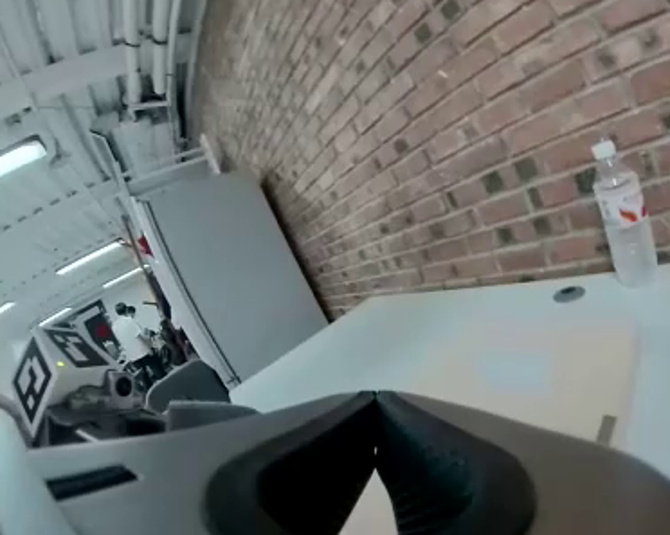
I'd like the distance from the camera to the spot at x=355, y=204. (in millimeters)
Approximately 887 millimeters.
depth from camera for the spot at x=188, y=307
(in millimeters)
Approximately 1064 millimeters.
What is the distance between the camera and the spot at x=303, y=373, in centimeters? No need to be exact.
Approximately 69 centimeters.
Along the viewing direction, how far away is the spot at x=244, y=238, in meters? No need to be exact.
Approximately 1.22 meters.
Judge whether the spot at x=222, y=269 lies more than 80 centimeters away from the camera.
Yes.
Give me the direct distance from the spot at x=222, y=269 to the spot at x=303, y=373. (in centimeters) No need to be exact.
Approximately 67 centimeters.
